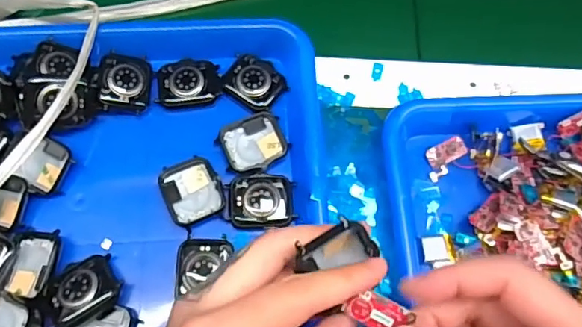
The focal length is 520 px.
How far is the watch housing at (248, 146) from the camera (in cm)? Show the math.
Opposite edges: (224, 156), (282, 130)
Actual size ≈ 4.5 cm
Apparent size = √((282 − 224)² + (156 − 130)²) = 64 px
Depth = focal length × actual size / apparent size = 520 × 4.5 / 64 = 36.6 cm
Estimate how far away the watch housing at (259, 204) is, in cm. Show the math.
Opposite edges: (227, 201), (292, 201)
Actual size ≈ 4.4 cm
Apparent size = 292 − 227 = 65 px
Depth = focal length × actual size / apparent size = 520 × 4.4 / 65 = 35.2 cm
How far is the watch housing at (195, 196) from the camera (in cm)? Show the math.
Opposite edges: (163, 169), (190, 234)
Actual size ≈ 4.8 cm
Apparent size = √((190 − 163)² + (234 − 169)²) = 70 px
Depth = focal length × actual size / apparent size = 520 × 4.8 / 70 = 35.7 cm
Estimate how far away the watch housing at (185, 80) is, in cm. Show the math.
Opposite edges: (157, 83), (221, 83)
Actual size ≈ 4.7 cm
Apparent size = 221 − 157 = 64 px
Depth = focal length × actual size / apparent size = 520 × 4.7 / 64 = 38.2 cm
